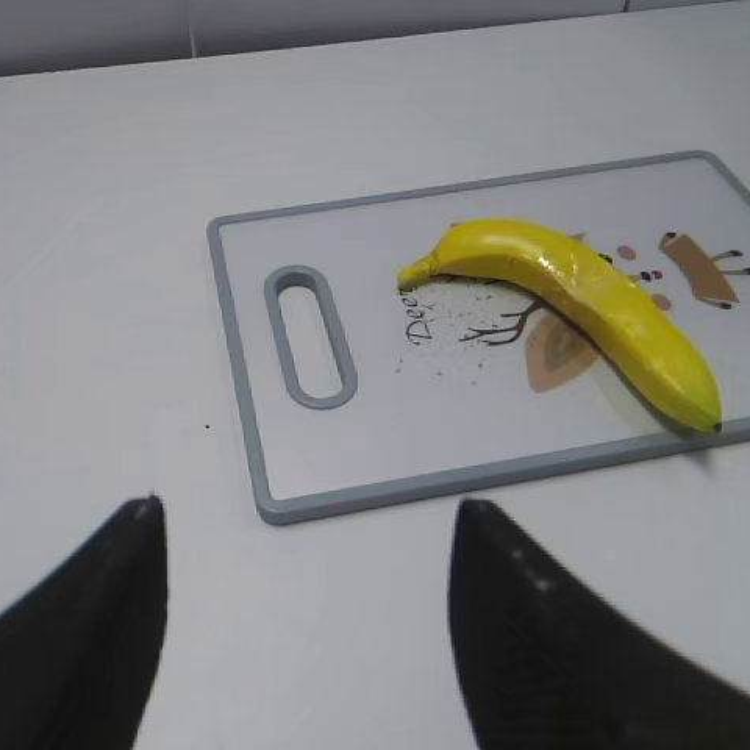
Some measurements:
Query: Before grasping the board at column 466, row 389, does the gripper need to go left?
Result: no
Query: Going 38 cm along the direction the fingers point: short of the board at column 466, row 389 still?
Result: no
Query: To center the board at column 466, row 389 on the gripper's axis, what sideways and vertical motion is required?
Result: 9.0 cm right and 9.2 cm down
